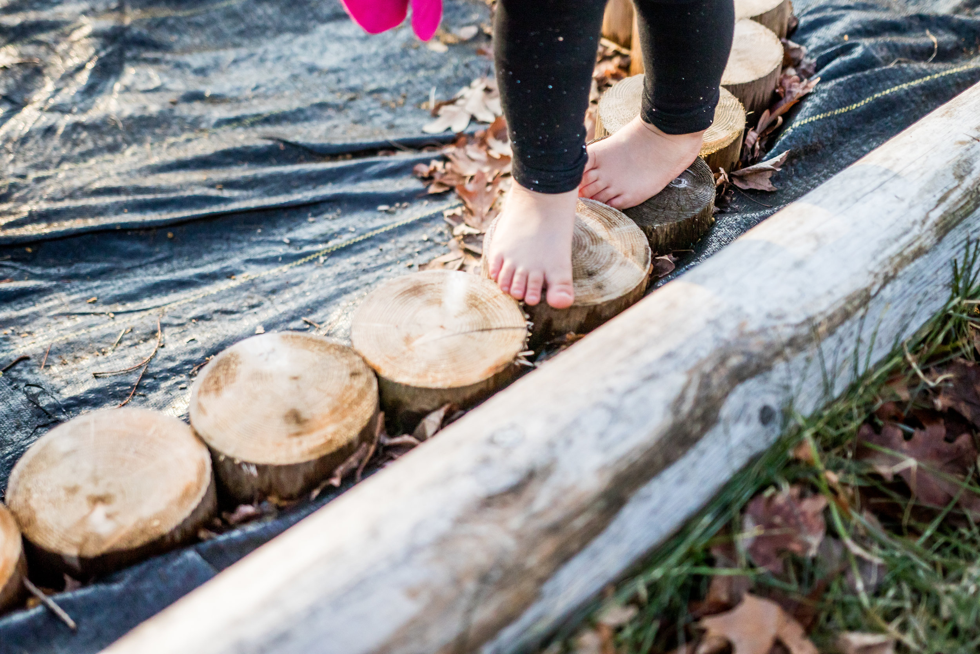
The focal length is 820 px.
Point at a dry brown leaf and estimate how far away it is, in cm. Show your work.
Pixel: (784, 527)
Edges: (747, 551), (826, 499)
Apparent size = sqrt((826 - 747)^2 + (551 - 499)^2) = 95 px
Real size: about 9.4 cm
Distance from the camera = focal length * real size / apparent size = 820 * 9.4 / 95 = 81.1 cm
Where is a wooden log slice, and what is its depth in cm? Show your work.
Pixel: (111, 491)
Edges: (17, 521), (209, 458)
Apparent size = sqrt((209 - 17)^2 + (521 - 458)^2) = 202 px
Real size: about 20.6 cm
Distance from the camera = focal length * real size / apparent size = 820 * 20.6 / 202 = 83.6 cm
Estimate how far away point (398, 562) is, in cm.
65.8
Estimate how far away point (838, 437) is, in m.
0.885
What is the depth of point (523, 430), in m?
0.725
